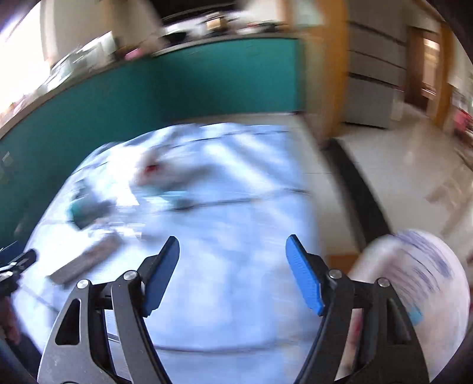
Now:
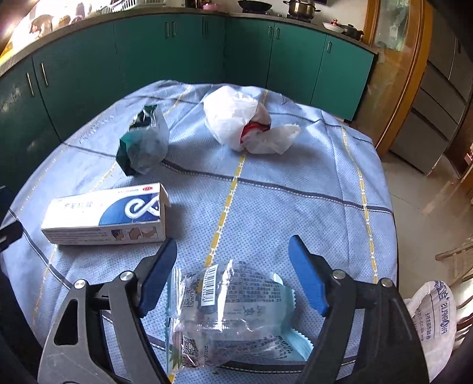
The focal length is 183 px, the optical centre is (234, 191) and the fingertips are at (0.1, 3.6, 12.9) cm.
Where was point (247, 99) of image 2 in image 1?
[142, 151]
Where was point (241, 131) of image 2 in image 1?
[144, 176]
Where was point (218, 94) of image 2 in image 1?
[122, 154]
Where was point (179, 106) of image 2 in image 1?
[110, 168]
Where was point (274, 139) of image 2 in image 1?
[172, 171]
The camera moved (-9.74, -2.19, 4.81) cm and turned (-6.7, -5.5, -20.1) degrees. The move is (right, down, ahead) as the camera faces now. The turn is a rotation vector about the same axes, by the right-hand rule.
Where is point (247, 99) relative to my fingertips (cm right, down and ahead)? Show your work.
Match in image 1: (142, 151)
Lens distortion: too large to triangulate
Depth ≈ 17.7 cm
Right of the camera ≈ 1.5 cm
Down from the camera ≈ -9.8 cm
From the fingertips = (right, down, depth) − fingertips = (1.5, -9.8, 17.7) − (0.1, 3.6, 12.9) = (1.4, -13.4, 4.8) cm
Would the fingertips close on that exact spot? no
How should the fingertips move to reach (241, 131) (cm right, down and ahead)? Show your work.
Match in image 1: (144, 176)
Lens distortion: too large to triangulate
Depth ≈ 18.6 cm
Right of the camera ≈ 0.8 cm
Down from the camera ≈ -6.4 cm
From the fingertips = (right, down, depth) − fingertips = (0.8, -6.4, 18.6) − (0.1, 3.6, 12.9) = (0.7, -10.0, 5.7) cm
Would the fingertips close on that exact spot? no
